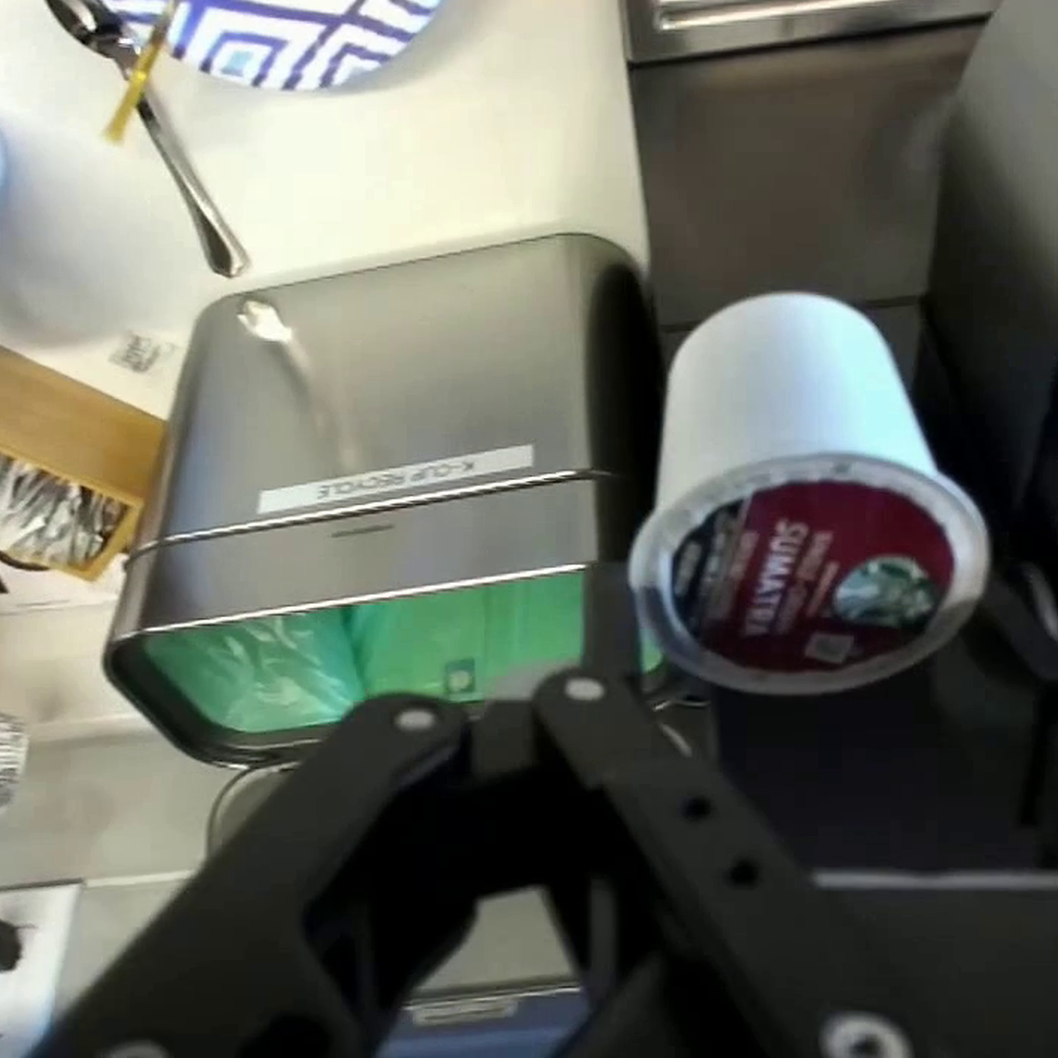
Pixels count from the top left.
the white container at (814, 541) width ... 2 inches
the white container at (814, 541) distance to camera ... 6 inches
